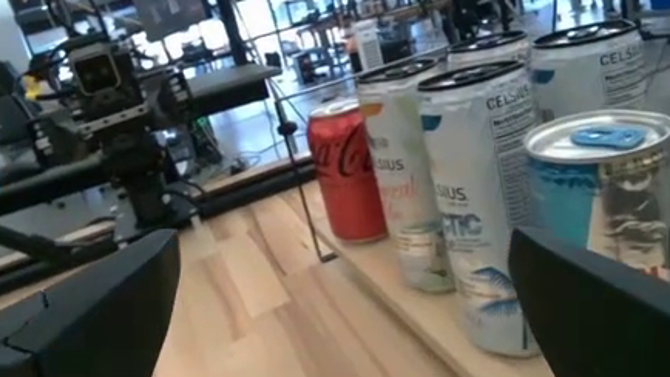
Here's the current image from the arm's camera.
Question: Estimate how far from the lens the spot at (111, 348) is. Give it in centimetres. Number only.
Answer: 7.7

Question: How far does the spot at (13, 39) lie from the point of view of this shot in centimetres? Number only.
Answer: 498.5

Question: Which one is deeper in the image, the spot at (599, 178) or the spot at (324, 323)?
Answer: spot at (324, 323)

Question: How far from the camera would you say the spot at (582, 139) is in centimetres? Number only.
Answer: 19.7

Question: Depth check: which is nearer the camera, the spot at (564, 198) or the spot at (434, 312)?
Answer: spot at (564, 198)

